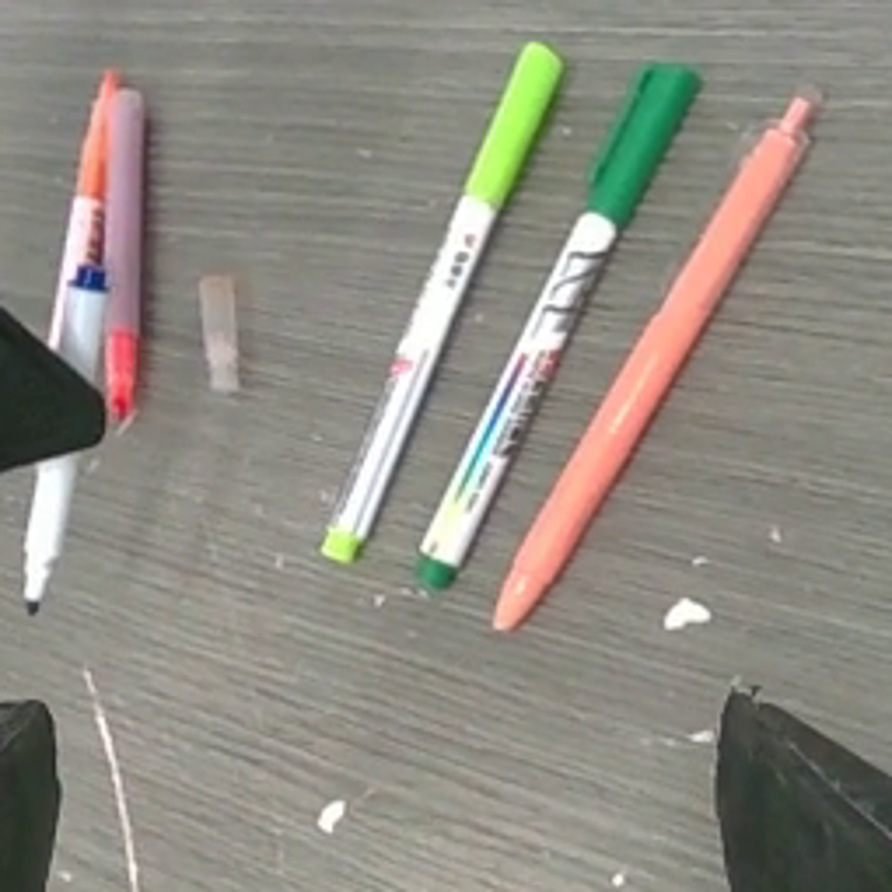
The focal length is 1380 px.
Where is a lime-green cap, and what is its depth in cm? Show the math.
Pixel: (533, 82)
Endpoints: (483, 196), (548, 49)
Apparent size = √((548 − 483)² + (196 − 49)²) = 161 px
Physical size ≈ 4.0 cm
Distance from the camera = focal length × physical size / apparent size = 1380 × 4.0 / 161 = 34.3 cm
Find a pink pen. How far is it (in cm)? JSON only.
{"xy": [127, 117], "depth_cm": 42.6}
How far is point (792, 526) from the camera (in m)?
0.309
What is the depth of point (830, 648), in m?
0.301
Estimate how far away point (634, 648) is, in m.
0.323
